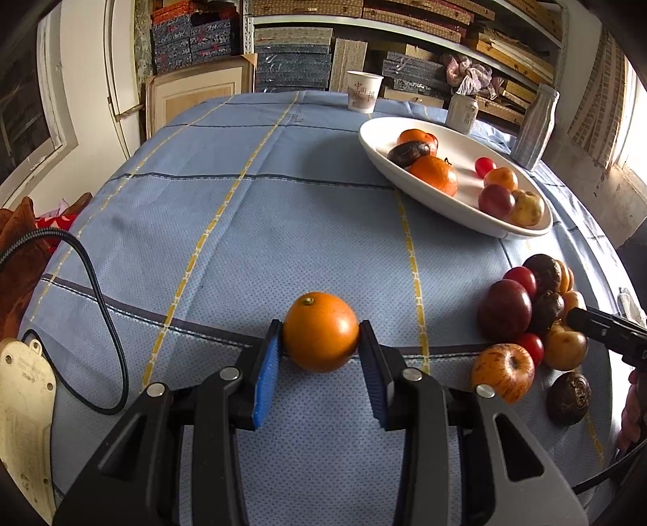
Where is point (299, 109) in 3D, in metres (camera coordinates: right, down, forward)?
(-0.038, -0.299, 0.406)

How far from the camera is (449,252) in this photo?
183mm

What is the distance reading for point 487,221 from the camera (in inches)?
6.23

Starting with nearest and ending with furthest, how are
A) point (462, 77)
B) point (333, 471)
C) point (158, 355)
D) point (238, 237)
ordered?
point (333, 471) → point (158, 355) → point (238, 237) → point (462, 77)

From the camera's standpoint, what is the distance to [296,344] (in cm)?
10.7

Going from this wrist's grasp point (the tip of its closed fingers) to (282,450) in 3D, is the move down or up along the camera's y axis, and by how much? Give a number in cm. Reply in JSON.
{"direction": "down", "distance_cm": 5.2}

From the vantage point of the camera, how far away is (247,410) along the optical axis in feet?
0.208

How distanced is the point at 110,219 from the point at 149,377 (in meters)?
0.172

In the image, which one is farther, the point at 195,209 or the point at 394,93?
the point at 394,93

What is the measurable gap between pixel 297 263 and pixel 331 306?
0.206 ft

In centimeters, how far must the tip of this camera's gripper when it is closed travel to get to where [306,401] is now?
3.8

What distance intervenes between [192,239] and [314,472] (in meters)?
0.175

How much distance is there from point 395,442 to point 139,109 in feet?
5.491

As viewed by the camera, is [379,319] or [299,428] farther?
[379,319]

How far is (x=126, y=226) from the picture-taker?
176 mm

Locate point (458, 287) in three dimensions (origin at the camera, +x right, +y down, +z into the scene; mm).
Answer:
(101, 15, 162)

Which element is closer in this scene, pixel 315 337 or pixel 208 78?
pixel 315 337

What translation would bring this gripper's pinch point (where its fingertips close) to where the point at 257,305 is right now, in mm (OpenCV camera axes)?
(-37, -12, 14)

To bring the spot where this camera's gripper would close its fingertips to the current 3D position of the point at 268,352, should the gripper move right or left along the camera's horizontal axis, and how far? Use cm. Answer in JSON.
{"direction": "left", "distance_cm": 2.0}

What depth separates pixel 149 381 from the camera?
10.5cm

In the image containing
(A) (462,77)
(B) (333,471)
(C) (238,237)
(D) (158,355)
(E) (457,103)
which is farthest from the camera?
(A) (462,77)

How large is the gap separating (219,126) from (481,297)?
16.47 inches

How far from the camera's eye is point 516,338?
116 mm

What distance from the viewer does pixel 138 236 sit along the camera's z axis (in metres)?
0.170

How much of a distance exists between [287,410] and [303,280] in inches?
3.19

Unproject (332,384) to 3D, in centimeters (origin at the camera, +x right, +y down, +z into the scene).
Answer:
(0.6, 6.0, 11.7)

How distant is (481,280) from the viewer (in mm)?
167
